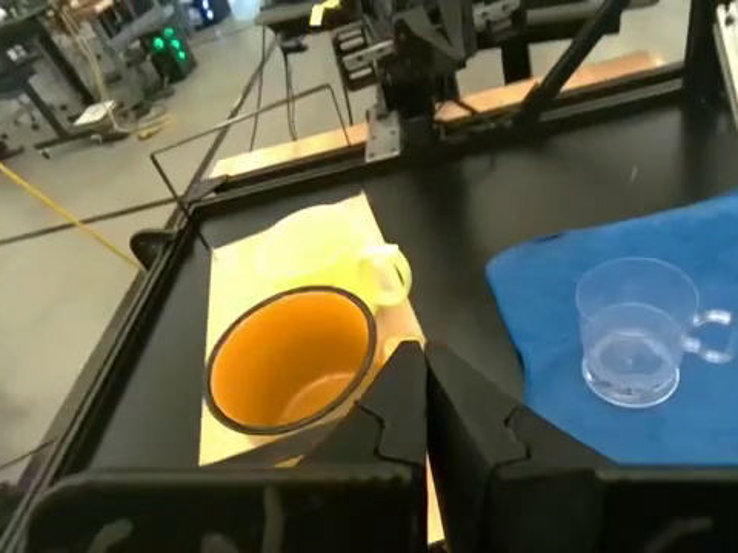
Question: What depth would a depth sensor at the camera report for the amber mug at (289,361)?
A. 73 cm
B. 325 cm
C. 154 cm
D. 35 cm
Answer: D

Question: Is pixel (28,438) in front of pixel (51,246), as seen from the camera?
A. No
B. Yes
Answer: B

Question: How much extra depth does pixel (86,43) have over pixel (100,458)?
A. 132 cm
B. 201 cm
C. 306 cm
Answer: C

